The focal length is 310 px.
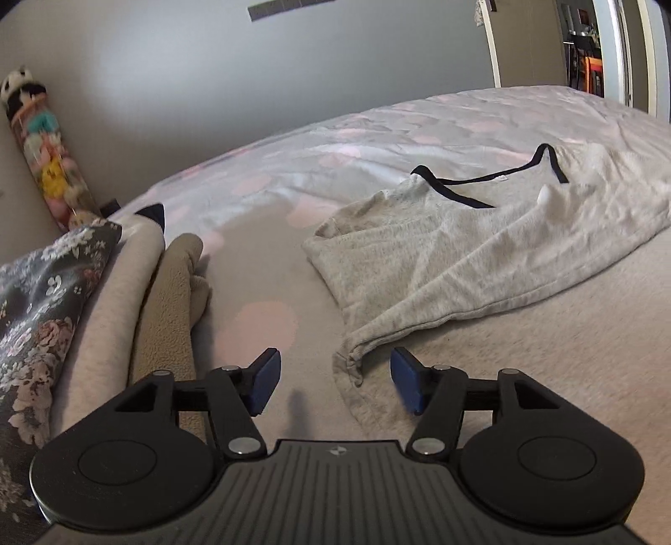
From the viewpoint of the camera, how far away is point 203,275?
1.049ft

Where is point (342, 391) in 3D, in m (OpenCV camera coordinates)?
(0.003, 0.061, 0.166)

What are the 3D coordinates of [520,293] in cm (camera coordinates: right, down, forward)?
(11.7, 0.8, 17.6)

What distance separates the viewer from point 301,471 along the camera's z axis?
0.053 metres

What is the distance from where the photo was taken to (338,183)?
406 millimetres

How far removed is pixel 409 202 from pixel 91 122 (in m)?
1.759

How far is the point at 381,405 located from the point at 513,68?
5.953 feet

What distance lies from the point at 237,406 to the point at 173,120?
1.629 meters

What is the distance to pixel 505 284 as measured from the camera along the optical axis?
180mm

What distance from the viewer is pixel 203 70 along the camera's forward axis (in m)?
1.146

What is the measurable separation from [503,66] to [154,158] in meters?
1.875

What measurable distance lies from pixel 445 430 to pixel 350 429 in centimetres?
10.1

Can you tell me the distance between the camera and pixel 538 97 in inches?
23.89

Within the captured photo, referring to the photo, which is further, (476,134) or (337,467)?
(476,134)

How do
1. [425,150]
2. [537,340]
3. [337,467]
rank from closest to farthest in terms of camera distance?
1. [337,467]
2. [537,340]
3. [425,150]

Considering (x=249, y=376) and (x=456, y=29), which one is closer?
(x=249, y=376)

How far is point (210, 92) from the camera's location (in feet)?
3.986

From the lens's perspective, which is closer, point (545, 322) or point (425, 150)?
point (545, 322)

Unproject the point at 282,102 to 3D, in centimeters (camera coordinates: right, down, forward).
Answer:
(-25.7, -84.4, 130.1)

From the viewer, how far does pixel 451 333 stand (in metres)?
0.176

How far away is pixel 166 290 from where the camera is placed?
8.30 inches

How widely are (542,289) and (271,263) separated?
0.770 ft

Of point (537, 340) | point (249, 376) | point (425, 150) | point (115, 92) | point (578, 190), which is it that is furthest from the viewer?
point (115, 92)
